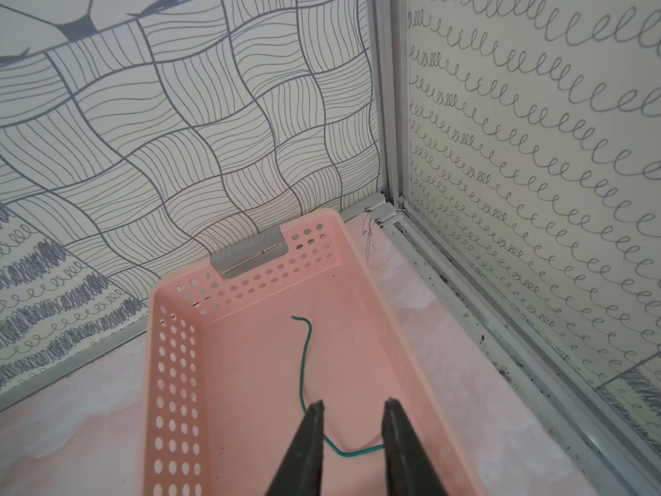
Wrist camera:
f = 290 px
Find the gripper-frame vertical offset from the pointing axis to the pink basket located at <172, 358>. down by 12.1 cm
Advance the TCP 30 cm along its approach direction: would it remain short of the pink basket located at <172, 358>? no
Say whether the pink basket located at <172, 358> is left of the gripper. yes
